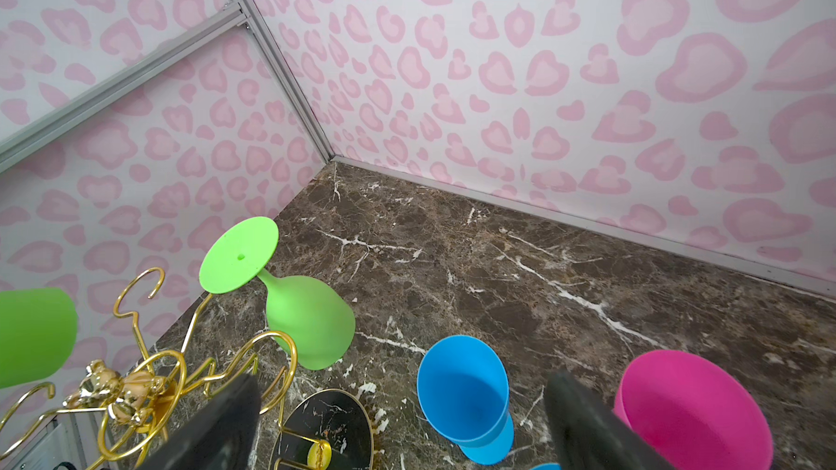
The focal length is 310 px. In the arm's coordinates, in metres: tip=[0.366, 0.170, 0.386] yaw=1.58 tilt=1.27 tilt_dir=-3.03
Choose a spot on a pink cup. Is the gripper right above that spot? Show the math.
Pink cup: pixel (686, 406)
Where the gripper would land: below the picture
Error right in the picture ≈ 0.176 m
Error up in the picture ≈ 0.046 m
Picture right, in the arm's axes = (cos(yaw), sin(yaw)) = (cos(1.58), sin(1.58)) = (-0.009, 1.000)
Picture up, in the arm's axes = (-sin(yaw), cos(yaw)) = (-1.000, -0.009)
Move = error right · picture right + error up · picture up = 0.176 · (-0.009, 1.000) + 0.046 · (-1.000, -0.009) = (-0.048, 0.176) m
Goal = tip + move = (0.366, 0.170) + (-0.048, 0.176) = (0.318, 0.346) m
Distance to move = √((-0.048)² + 0.176²) = 0.182 m
Lined up (within 0.02 m)? 0.182 ≥ 0.02, so no
